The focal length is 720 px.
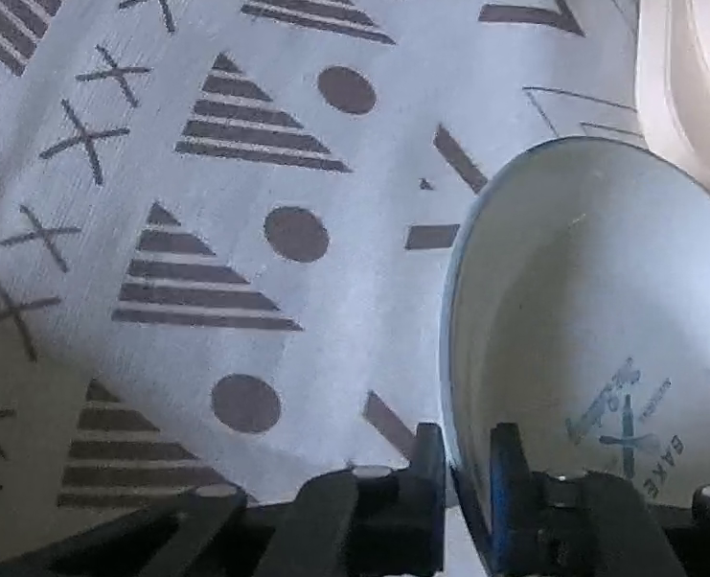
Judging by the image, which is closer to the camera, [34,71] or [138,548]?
[138,548]

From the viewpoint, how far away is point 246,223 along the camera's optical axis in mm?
181

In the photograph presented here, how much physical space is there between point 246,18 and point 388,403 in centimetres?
11.3

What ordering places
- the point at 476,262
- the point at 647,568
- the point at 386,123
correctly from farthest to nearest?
the point at 386,123 → the point at 476,262 → the point at 647,568

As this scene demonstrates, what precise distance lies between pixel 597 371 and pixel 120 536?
5.71 inches

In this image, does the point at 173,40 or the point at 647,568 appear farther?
the point at 173,40

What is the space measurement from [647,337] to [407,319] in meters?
0.073

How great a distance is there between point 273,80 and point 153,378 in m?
0.085

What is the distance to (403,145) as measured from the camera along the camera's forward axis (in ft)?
0.667

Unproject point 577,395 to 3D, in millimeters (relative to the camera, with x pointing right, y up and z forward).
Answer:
(60, -29, 186)

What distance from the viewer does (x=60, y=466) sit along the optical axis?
0.151 metres

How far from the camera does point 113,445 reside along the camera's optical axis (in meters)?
0.157

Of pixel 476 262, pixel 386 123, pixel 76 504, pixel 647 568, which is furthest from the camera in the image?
pixel 386 123

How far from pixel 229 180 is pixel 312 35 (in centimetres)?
5.1

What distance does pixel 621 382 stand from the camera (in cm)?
19.4

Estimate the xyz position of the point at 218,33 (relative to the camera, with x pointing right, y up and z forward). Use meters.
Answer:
(-0.039, 0.069, 0.185)

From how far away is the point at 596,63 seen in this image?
0.781ft

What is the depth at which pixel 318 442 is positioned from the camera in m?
0.178

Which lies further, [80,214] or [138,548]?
[80,214]

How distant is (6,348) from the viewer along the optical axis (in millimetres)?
150

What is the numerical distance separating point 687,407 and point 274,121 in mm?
148

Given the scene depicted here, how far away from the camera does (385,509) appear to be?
0.341ft

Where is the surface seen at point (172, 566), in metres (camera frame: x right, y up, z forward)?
(-0.022, -0.032, 0.077)
